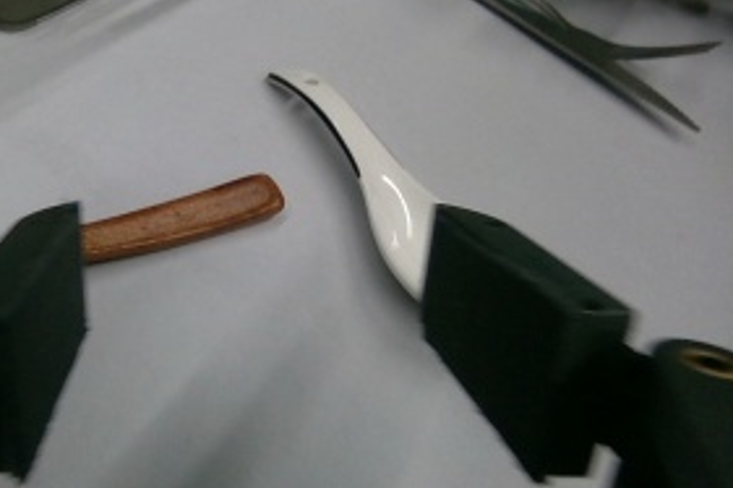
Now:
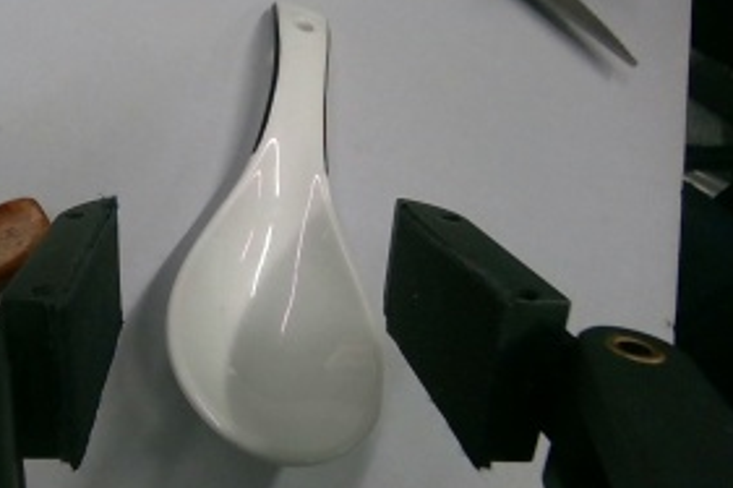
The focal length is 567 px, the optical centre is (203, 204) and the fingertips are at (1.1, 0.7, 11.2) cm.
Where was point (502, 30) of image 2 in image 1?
[582, 103]
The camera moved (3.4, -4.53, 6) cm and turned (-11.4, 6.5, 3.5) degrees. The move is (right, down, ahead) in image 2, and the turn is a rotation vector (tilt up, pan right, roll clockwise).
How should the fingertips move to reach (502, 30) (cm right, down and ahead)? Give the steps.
In image 1: (582, 103)
Lens distortion: small
Corrected for the turn = (582, 103) rotated by (11.4, -6.5, -3.5) degrees = (504, -30)
Disparity in y = -30 - 30 = -60 px
Pixels from centre = -30 - 204 = -234 px
Depth = (focal length × move down - pixels from centre × move ahead) / disparity = (567 × (-4.53) - (-234) × 6) / (-60) = (-2568.51 - (-1404)) / (-60) = -1164.51 / (-60) = 19.4 cm
Right of the camera ≈ 10.3 cm
Down from the camera ≈ -6.1 cm
From the fingertips = (right, down, depth) - fingertips = (10.3, -6.1, 19.4) - (1.1, 0.7, 11.2) = (9.2, -6.8, 8.2) cm
Between the fingers? no
